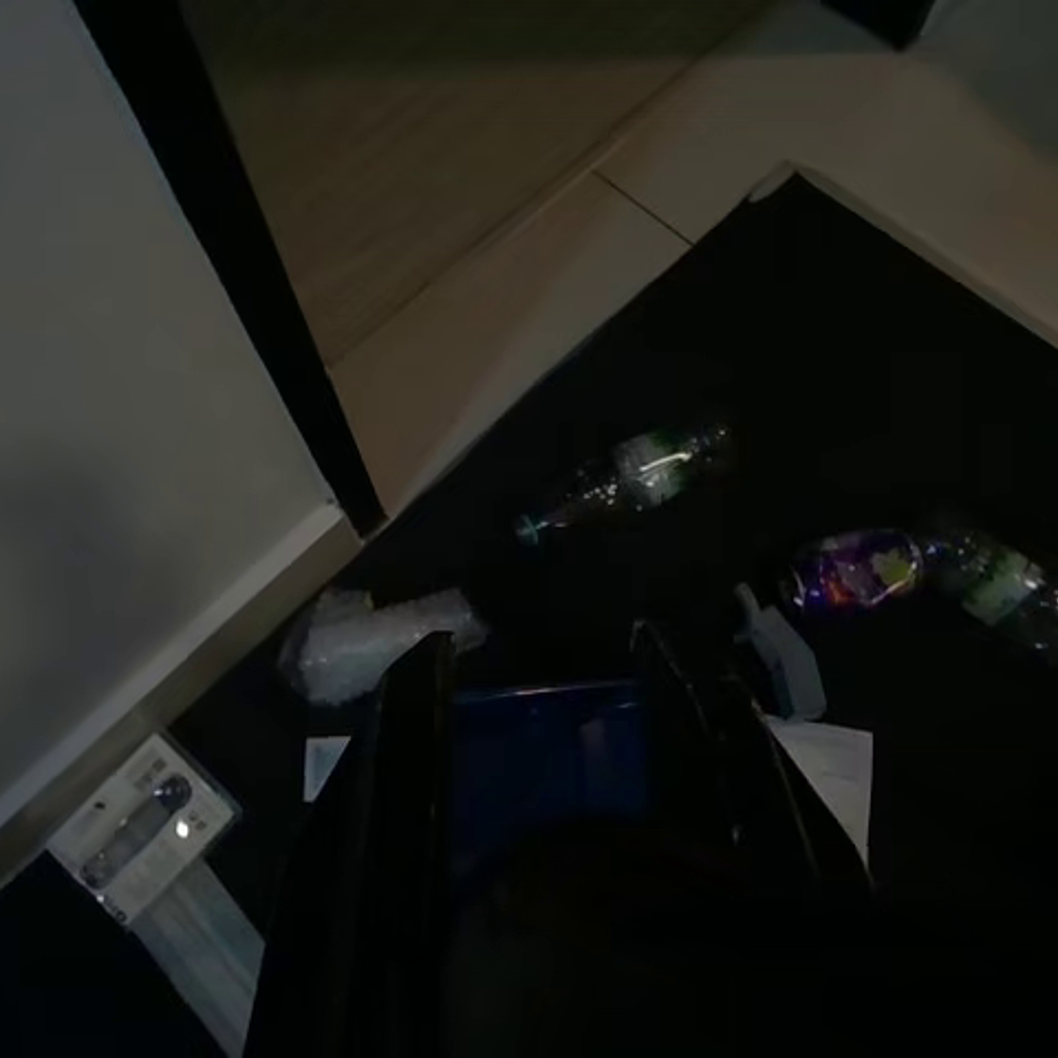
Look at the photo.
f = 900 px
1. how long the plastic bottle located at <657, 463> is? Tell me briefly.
It comes to about 18.5 centimetres.
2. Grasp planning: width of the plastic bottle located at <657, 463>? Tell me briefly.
Somewhere near 5.3 centimetres.
